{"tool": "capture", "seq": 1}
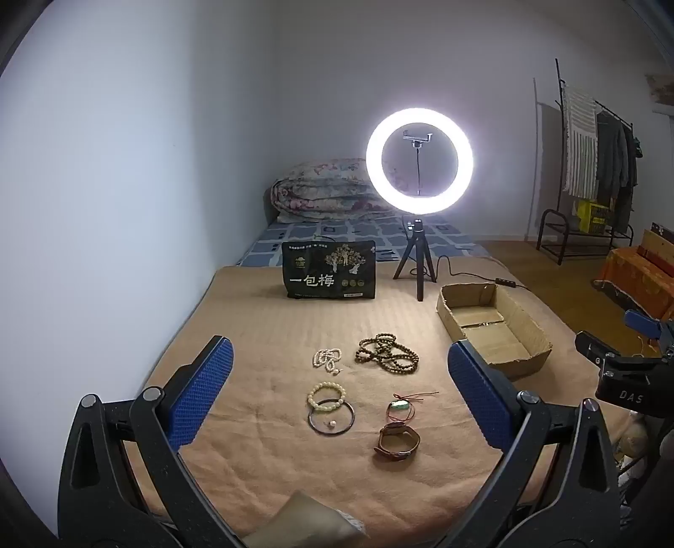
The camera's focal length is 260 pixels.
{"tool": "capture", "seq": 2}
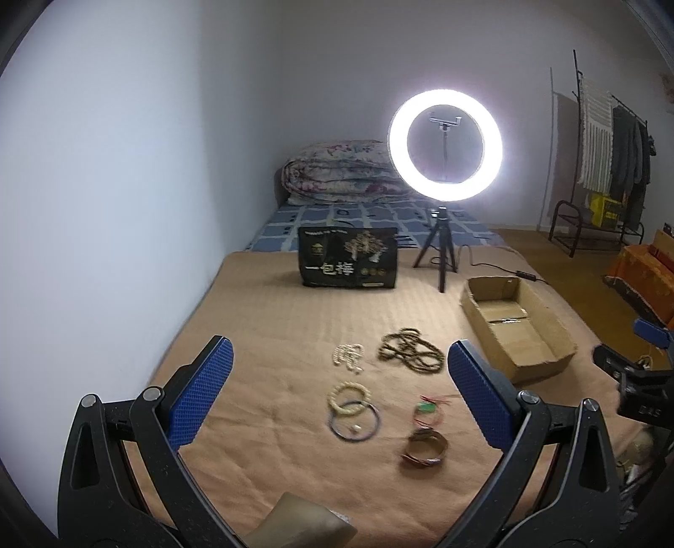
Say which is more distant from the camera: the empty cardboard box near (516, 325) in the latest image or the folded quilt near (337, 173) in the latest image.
I think the folded quilt.
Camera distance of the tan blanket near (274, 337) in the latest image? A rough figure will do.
Looks like 0.48 m.
